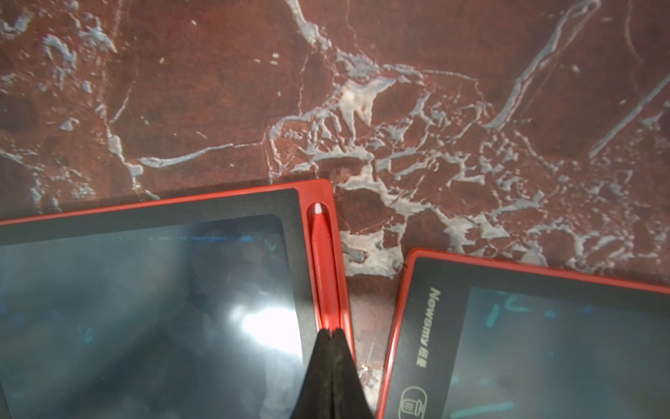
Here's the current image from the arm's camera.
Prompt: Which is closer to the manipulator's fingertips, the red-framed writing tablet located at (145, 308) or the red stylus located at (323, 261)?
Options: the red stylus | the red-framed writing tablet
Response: the red stylus

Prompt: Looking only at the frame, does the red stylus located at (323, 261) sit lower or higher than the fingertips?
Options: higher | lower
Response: higher

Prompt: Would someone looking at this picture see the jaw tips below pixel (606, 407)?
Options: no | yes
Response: no

